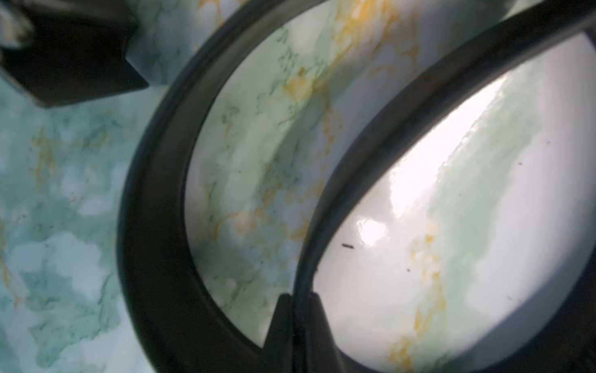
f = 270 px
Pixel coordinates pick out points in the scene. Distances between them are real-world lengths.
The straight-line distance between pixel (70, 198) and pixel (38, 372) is 11 centimetres.
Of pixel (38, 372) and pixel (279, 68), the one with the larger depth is pixel (38, 372).
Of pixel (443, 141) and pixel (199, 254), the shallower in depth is pixel (443, 141).
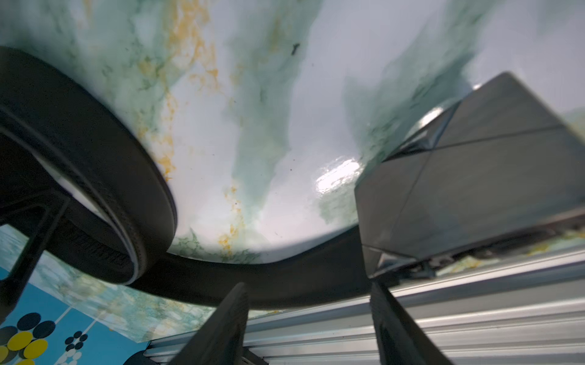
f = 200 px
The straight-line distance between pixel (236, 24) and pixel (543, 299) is 20 centimetres.
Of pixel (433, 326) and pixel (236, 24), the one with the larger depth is pixel (433, 326).
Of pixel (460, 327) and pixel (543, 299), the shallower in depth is pixel (543, 299).
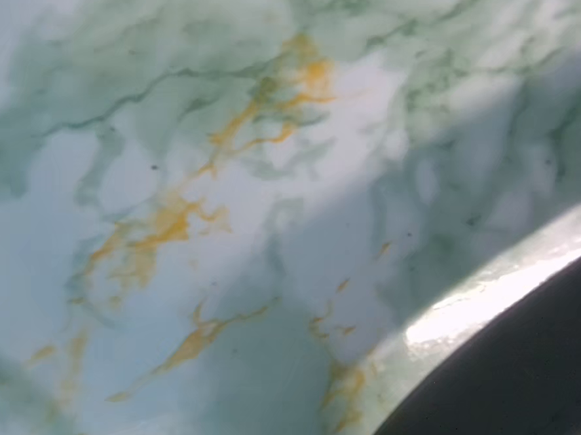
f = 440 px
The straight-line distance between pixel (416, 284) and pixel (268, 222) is 3 centimetres.
